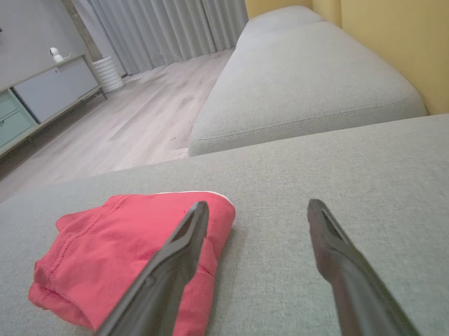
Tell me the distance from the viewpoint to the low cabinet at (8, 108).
199 cm.
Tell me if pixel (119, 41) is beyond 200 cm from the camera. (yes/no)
Yes.
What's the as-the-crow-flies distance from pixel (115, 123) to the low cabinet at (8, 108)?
73 cm.
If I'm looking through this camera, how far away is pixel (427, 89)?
49 cm.
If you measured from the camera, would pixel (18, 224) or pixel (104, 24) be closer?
Pixel (18, 224).
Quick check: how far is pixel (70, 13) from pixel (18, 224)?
329 cm.
